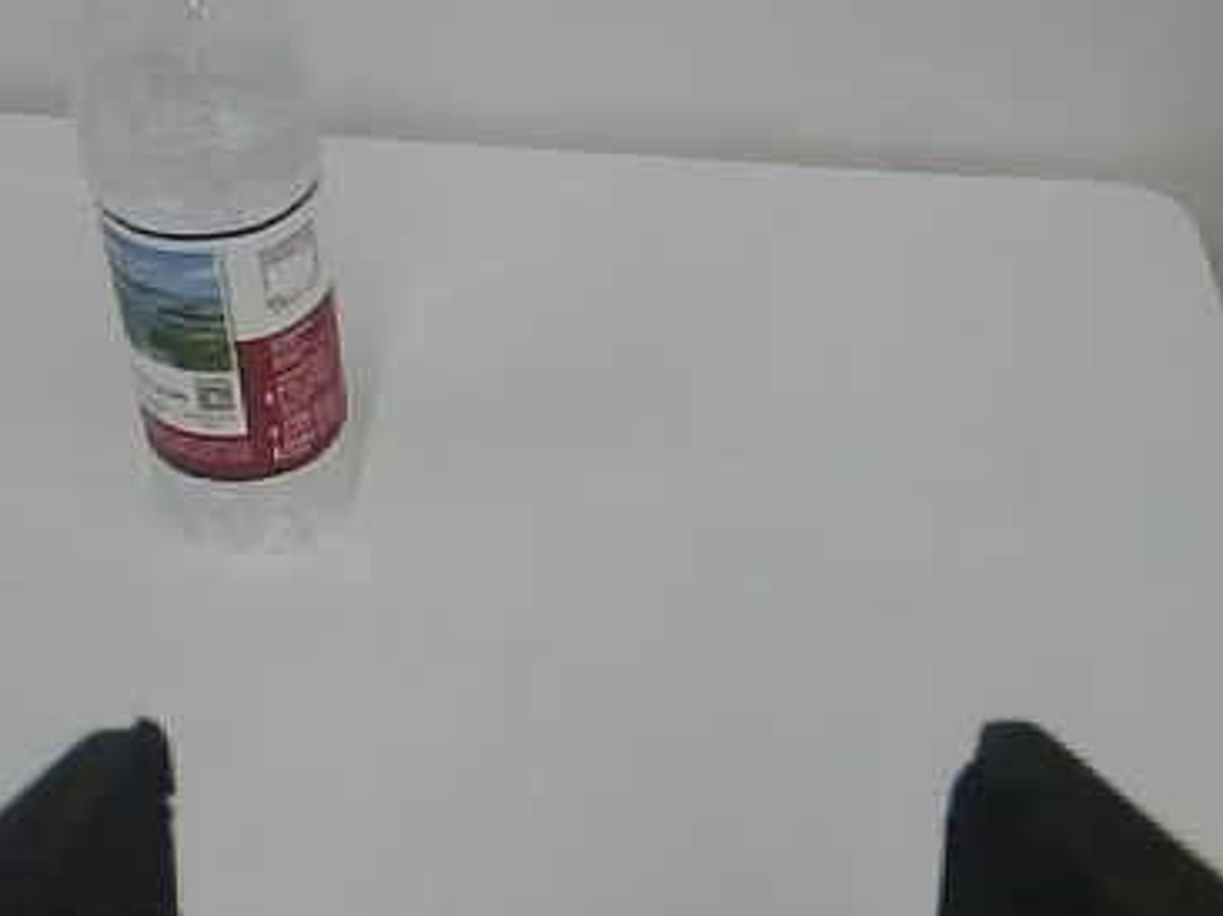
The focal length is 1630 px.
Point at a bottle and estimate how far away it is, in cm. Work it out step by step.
Location: (198, 132)
Edge pixels: (92, 194), (318, 148)
Apparent size = sqrt((318 - 92)^2 + (194 - 148)^2) = 231 px
Real size ≈ 6.0 cm
Depth = focal length * real size / apparent size = 1630 * 6.0 / 231 = 42.3 cm
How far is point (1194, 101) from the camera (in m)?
0.662
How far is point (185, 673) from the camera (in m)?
0.484
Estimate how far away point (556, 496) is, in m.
0.538
